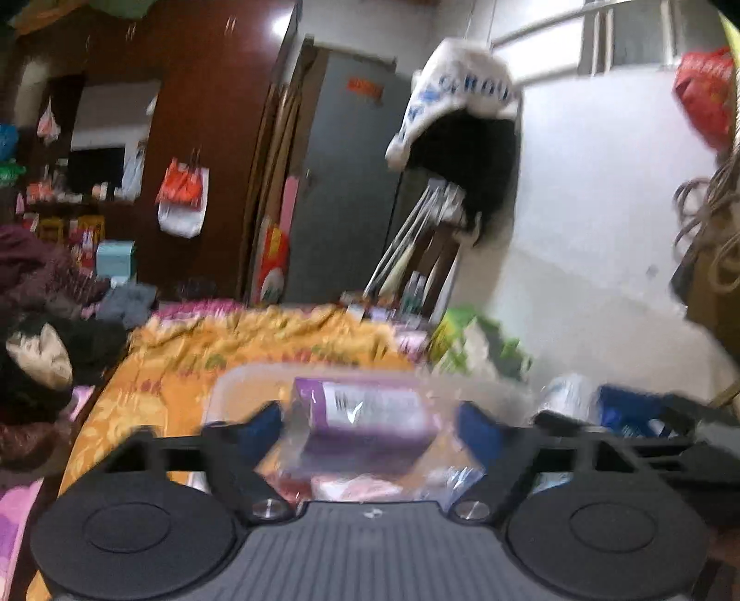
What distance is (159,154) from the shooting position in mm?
1752

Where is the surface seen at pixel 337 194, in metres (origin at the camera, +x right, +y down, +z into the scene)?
(-0.235, -0.998, 2.441)

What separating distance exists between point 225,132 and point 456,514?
236.0cm

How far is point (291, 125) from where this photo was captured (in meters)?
2.223

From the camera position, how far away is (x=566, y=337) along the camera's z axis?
2.931ft

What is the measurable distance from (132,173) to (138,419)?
2.285 m

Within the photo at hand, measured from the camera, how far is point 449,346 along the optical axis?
96.7 cm

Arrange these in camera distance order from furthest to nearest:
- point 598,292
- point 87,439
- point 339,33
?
point 339,33 > point 598,292 > point 87,439

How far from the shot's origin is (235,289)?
222.0 cm

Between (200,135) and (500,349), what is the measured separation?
2138 mm

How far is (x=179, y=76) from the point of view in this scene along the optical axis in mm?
1543

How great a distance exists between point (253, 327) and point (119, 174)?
81.06 inches

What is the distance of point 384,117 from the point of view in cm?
224.7

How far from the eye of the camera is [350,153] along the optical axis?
7.639 feet

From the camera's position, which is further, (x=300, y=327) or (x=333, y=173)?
(x=333, y=173)

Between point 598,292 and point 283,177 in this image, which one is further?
point 283,177

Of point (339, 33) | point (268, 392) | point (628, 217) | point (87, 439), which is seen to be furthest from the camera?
point (339, 33)

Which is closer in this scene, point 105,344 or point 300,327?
point 105,344

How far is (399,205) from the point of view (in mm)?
2631

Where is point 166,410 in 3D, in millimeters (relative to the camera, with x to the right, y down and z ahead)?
(-484, 196, 705)

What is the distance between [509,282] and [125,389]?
1.287 meters

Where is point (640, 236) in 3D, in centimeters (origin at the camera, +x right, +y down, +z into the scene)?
(67.8, -23.0, 64.3)

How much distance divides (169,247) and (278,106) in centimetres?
127.9
